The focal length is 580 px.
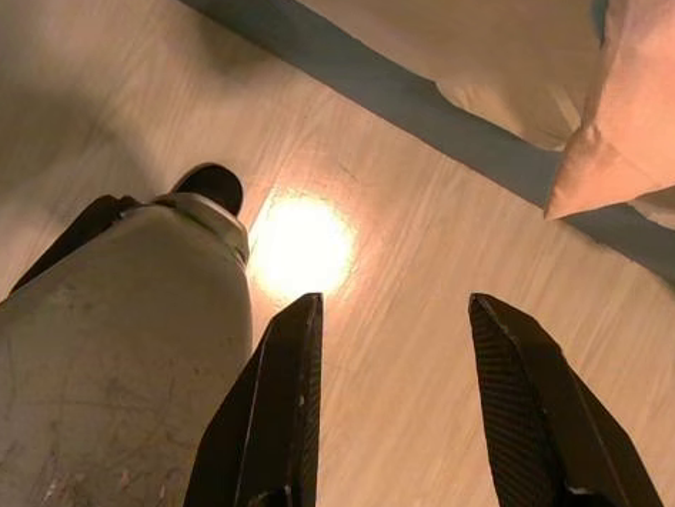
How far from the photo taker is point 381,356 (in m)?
0.68

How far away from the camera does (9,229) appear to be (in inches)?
22.58

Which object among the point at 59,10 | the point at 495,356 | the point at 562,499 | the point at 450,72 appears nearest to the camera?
the point at 562,499

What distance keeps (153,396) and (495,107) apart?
278mm

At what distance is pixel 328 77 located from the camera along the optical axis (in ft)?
1.99

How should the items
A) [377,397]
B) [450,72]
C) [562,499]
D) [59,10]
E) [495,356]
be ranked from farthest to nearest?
[377,397] > [59,10] > [450,72] > [495,356] > [562,499]

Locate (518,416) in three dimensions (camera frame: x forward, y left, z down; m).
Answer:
(0.084, -0.026, 0.024)

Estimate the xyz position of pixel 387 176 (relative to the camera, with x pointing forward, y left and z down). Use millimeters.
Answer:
(649, -57, -86)

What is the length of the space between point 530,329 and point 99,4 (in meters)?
0.59

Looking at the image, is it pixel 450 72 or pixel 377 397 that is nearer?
pixel 450 72

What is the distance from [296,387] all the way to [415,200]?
1.943 feet

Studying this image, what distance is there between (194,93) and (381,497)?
1.693ft

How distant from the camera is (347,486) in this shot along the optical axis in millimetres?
698

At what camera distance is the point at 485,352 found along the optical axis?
10.2cm

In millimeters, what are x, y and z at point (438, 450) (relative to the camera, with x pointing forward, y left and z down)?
(724, -127, 245)

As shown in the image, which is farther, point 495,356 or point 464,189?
point 464,189

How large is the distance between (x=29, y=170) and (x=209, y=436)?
57.3cm

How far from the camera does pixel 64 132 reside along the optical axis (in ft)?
1.86

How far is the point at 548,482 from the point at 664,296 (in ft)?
2.63

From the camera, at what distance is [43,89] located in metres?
0.56

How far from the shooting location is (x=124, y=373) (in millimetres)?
121

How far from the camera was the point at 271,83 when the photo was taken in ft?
1.98

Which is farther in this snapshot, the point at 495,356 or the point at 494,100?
the point at 494,100
